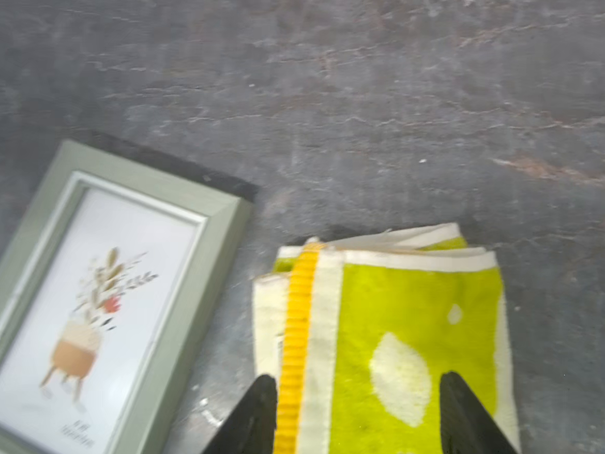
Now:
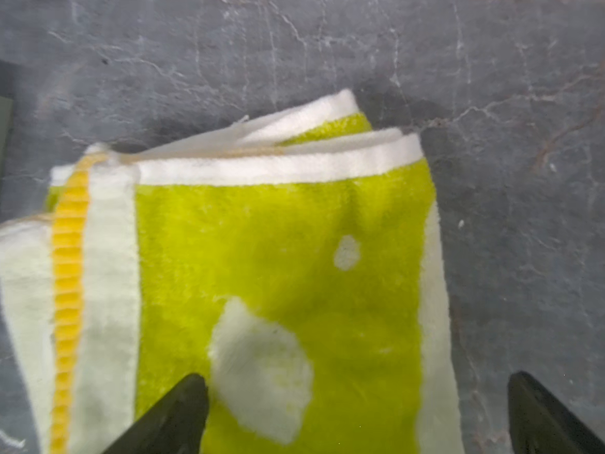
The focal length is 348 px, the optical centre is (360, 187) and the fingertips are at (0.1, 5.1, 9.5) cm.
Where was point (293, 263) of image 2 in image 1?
[425, 316]
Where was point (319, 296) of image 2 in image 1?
[437, 337]
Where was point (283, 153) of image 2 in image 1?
[426, 254]
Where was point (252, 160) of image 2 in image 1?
[410, 256]
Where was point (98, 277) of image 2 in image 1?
[318, 310]
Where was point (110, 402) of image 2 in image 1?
[320, 382]
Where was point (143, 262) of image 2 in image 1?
[341, 305]
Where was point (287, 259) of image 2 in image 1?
[422, 313]
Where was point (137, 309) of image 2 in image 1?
[335, 332]
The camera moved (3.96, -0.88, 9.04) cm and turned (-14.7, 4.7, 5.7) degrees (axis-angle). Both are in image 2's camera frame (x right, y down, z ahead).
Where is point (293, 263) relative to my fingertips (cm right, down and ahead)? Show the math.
In image 1: (425, 316)
Lens distortion: small
Corrected for the turn = (425, 316) rotated by (14.7, -4.7, -5.7) degrees = (400, 215)
Disparity in x = 400 - 293 = 107 px
Pixels from centre = 400 - 360 = 40 px
Depth = (focal length · move right - pixels from centre · move ahead) / disparity = (348 · 3.96 - 40 · 9.04) / 107 = (1378.08 - 361.6) / 107 = 1016.48 / 107 = 9.5 cm
Right of the camera ≈ -1.8 cm
Down from the camera ≈ 1.9 cm
From the fingertips = (right, down, depth) - fingertips = (-1.8, 1.9, 9.5) - (0.1, 5.1, 9.5) = (-1.9, -3.2, 0.0) cm
Is that point where the fingertips would close? no
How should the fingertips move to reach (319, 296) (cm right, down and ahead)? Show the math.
In image 1: (437, 337)
Lens distortion: small
Corrected for the turn = (437, 337) rotated by (14.7, -4.7, -5.7) degrees = (412, 232)
Disparity in x = 412 - 319 = 93 px
Pixels from centre = 412 - 360 = 52 px
Depth = (focal length · move right - pixels from centre · move ahead) / disparity = (348 · 3.96 - 52 · 9.04) / 93 = (1378.08 - 470.08) / 93 = 908 / 93 = 9.8 cm
Right of the camera ≈ -1.2 cm
Down from the camera ≈ 2.9 cm
From the fingertips = (right, down, depth) - fingertips = (-1.2, 2.9, 9.8) - (0.1, 5.1, 9.5) = (-1.3, -2.2, 0.3) cm
Is that point where the fingertips would close? no
